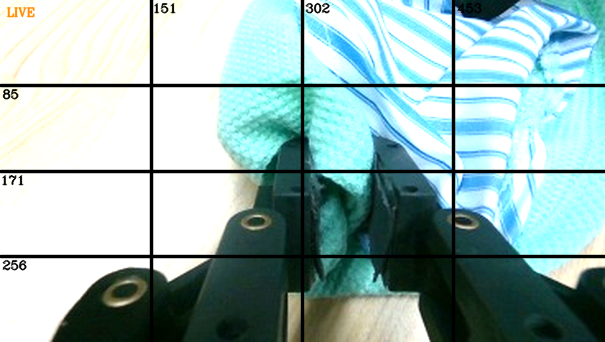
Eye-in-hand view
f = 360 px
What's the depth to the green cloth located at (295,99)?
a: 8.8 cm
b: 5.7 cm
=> a
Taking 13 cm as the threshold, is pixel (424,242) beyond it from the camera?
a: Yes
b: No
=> b
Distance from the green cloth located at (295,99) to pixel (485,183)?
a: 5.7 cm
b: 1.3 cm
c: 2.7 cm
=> a
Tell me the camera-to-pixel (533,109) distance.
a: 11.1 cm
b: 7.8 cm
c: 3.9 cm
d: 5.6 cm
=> a
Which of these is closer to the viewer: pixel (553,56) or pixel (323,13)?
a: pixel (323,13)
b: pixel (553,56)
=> a
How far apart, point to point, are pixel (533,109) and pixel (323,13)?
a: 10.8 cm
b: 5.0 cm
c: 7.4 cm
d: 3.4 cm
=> c
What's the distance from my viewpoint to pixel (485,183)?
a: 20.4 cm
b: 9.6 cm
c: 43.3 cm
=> b
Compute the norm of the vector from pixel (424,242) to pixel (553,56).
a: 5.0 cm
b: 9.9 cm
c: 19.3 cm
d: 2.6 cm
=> b
